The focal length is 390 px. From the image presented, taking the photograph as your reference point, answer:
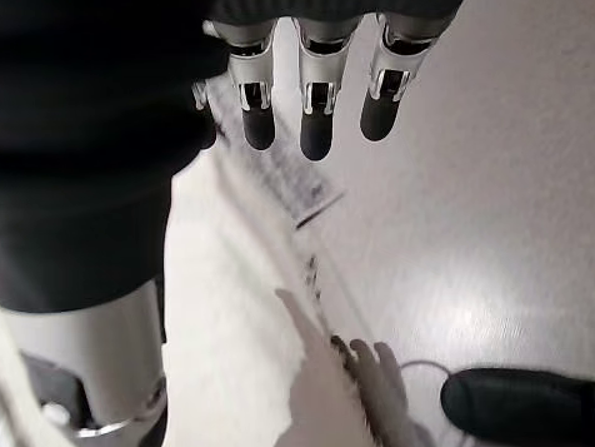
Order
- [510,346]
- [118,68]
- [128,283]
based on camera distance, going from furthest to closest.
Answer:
1. [510,346]
2. [128,283]
3. [118,68]

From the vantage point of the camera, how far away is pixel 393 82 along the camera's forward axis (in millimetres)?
161

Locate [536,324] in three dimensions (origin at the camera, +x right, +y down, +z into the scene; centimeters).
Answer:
(29.4, 12.6, 51.2)

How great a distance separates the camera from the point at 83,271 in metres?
0.06

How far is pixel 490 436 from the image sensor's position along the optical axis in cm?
45.4

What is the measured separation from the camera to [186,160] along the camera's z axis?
6.6 centimetres

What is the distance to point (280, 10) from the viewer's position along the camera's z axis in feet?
0.25

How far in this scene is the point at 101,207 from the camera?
5.9 cm

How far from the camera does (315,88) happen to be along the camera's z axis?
0.584 ft

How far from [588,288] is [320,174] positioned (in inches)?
14.69

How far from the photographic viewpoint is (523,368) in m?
0.49

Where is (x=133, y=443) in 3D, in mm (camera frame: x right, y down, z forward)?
(-43, 57, 96)

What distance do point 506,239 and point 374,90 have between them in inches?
18.14

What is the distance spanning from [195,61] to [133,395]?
0.234 feet

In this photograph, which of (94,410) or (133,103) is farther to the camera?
(94,410)

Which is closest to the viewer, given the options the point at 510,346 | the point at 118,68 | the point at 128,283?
the point at 118,68

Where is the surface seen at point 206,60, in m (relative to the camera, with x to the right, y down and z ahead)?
(-0.014, -0.025, 0.062)

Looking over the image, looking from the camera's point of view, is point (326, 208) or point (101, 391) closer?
point (101, 391)

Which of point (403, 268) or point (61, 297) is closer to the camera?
point (61, 297)

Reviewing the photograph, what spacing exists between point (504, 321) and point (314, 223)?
0.911ft

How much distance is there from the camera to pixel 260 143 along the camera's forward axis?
0.20 metres

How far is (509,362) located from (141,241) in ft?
1.79

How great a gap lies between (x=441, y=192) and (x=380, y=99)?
453 millimetres
